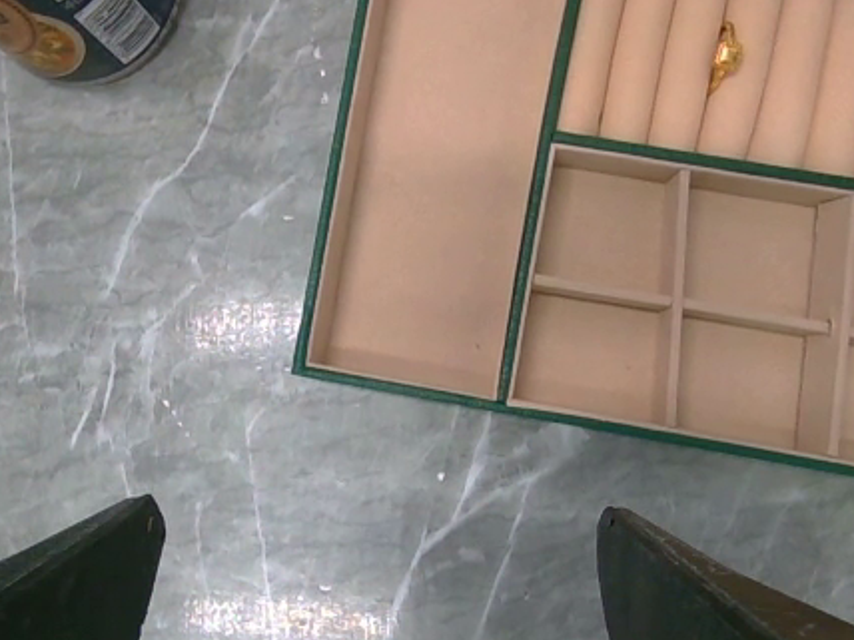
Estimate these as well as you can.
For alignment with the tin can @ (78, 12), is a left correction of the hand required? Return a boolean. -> True
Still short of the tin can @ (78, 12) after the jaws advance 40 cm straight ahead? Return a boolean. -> False
